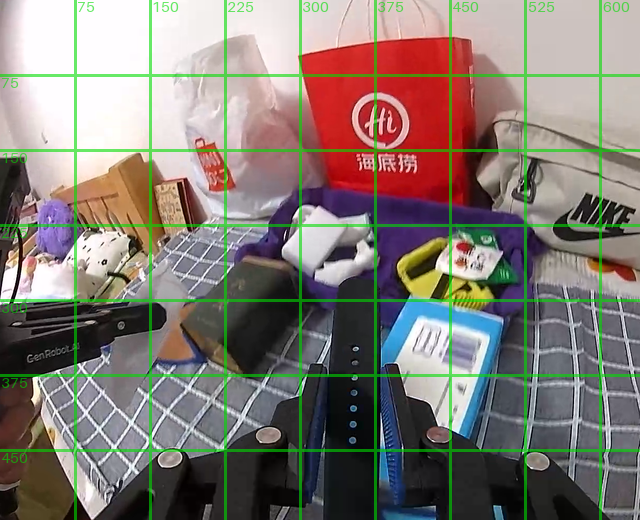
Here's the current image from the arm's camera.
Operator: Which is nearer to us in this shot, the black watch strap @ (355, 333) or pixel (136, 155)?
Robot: The black watch strap @ (355, 333).
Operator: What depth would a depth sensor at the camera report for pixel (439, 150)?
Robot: 40.2 cm.
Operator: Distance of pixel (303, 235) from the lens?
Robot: 41.6 cm.
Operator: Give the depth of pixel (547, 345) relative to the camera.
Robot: 25.3 cm.
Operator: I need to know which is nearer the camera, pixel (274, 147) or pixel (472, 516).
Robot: Pixel (472, 516).
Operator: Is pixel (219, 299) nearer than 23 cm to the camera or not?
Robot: No.
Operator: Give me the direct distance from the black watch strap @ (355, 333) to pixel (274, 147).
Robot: 43.9 cm.
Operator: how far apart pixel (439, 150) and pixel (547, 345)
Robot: 28.4 cm.
